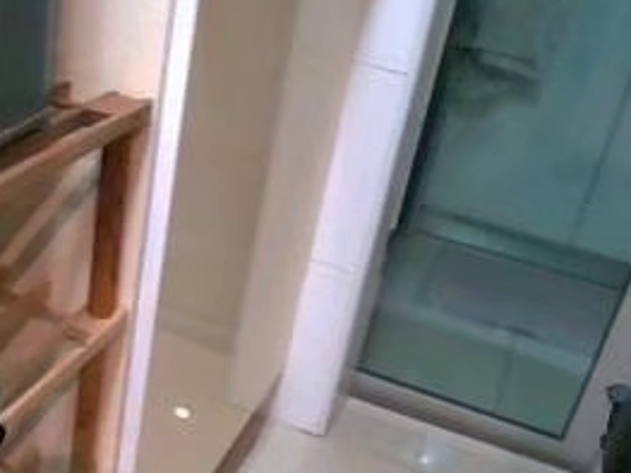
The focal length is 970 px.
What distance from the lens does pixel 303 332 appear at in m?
1.291

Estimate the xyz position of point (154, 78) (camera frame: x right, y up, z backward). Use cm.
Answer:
(-11.9, 11.6, -71.6)

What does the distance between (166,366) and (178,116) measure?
24.2 cm

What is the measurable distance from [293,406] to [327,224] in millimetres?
275

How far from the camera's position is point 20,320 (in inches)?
29.49

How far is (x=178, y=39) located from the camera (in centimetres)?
70.3

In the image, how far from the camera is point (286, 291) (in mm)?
1186

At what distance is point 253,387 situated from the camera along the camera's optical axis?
1.168 meters

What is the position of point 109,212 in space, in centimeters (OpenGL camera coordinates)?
(-15.9, 1.9, -74.0)

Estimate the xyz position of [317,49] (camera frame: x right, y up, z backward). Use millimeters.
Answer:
(0, 188, -1005)

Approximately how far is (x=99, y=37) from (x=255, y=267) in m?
0.362

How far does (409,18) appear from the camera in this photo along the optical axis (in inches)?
44.84

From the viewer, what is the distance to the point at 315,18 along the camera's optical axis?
964 mm

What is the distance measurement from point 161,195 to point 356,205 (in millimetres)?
500

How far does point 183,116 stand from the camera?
0.725 metres

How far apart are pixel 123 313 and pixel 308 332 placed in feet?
1.738

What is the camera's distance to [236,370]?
1068 millimetres
